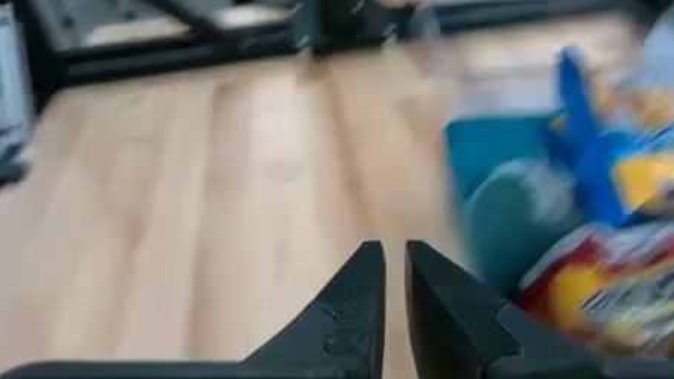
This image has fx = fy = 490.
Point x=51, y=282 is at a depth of 37.0 centimetres.
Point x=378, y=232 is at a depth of 37.9 centimetres.
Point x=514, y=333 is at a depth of 6.5 centimetres.
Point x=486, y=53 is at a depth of 57.3 centimetres.
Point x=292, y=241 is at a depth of 38.0 centimetres.
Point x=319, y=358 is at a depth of 5.9 centimetres.
